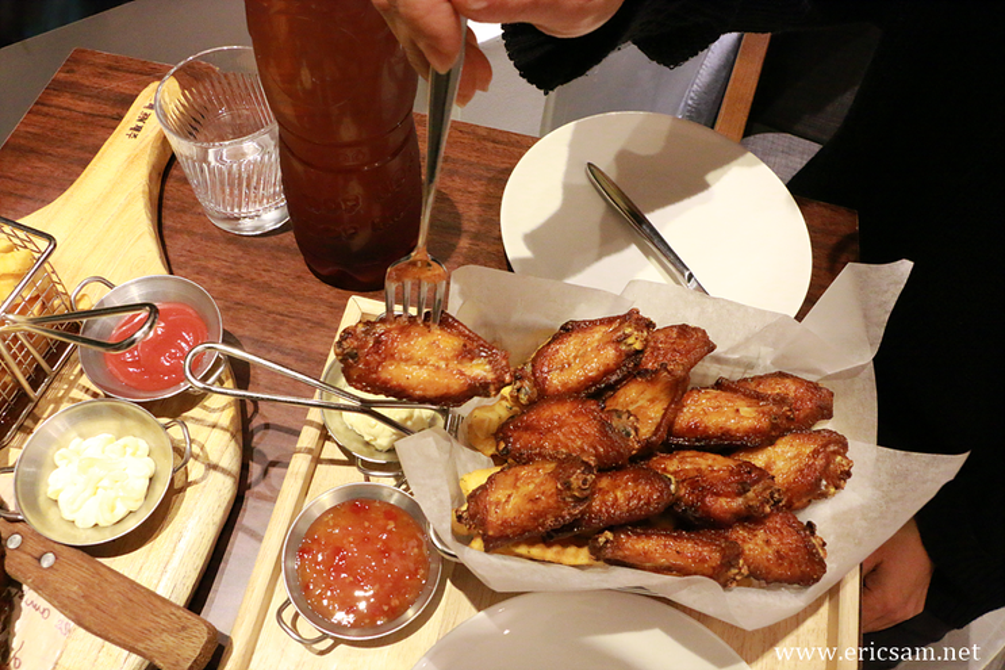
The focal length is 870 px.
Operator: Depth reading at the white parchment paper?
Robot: 17.7 inches
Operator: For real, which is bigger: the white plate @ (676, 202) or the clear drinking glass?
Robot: the white plate
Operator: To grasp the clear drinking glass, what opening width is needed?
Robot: 2.5 inches
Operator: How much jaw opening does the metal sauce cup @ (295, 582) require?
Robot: 2.9 inches
